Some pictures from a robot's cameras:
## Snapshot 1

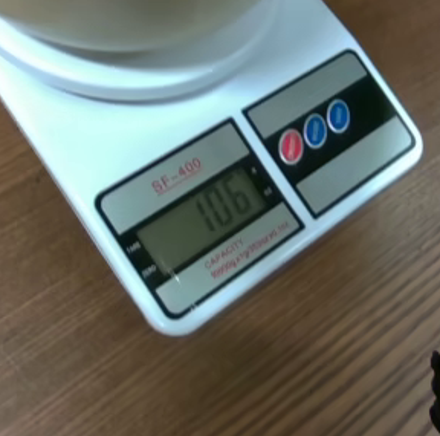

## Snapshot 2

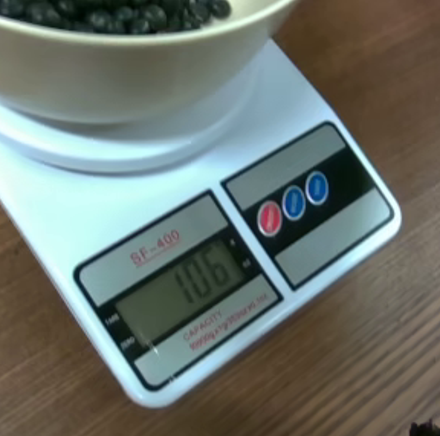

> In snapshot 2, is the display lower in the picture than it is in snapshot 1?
Yes.
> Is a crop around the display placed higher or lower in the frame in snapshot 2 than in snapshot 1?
Lower.
